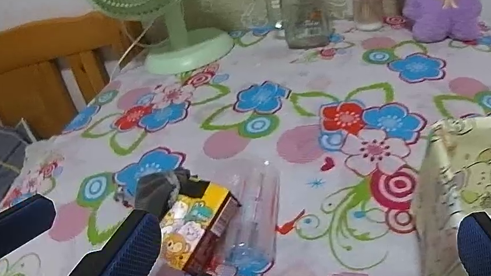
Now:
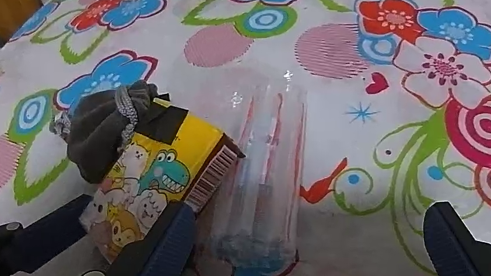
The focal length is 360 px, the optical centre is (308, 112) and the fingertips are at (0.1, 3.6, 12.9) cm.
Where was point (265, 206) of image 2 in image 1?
[255, 234]
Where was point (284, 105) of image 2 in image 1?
[265, 179]
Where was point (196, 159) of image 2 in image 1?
[216, 204]
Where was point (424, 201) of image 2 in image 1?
[349, 230]
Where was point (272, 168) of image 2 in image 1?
[258, 213]
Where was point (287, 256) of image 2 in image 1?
[267, 261]
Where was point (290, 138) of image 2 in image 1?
[268, 198]
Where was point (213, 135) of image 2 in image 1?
[225, 192]
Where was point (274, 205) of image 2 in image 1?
[260, 233]
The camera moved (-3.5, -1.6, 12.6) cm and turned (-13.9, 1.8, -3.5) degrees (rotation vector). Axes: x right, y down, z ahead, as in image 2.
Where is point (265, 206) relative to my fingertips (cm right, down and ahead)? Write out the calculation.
In image 1: (255, 234)
Lens distortion: too large to triangulate
Depth: about 14.6 cm
Right of the camera = (x - centre x) * depth / focal length = (265 - 308) * 14.6 / 360 = -1.7 cm
Down from the camera = (y - centre y) * depth / focal length = (206 - 112) * 14.6 / 360 = 3.8 cm
From the fingertips = (right, down, depth) - fingertips = (-1.7, 3.8, 14.6) - (0.1, 3.6, 12.9) = (-1.8, 0.2, 1.7) cm
Is that point where the fingertips would close? no
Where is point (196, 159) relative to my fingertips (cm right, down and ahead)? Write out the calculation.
In image 1: (216, 204)
Lens distortion: too large to triangulate
Depth: about 13.7 cm
Right of the camera = (x - centre x) * depth / focal length = (196 - 308) * 13.7 / 360 = -4.3 cm
Down from the camera = (y - centre y) * depth / focal length = (159 - 112) * 13.7 / 360 = 1.8 cm
From the fingertips = (right, down, depth) - fingertips = (-4.3, 1.8, 13.7) - (0.1, 3.6, 12.9) = (-4.4, -1.8, 0.8) cm
Is that point where the fingertips would close? maybe
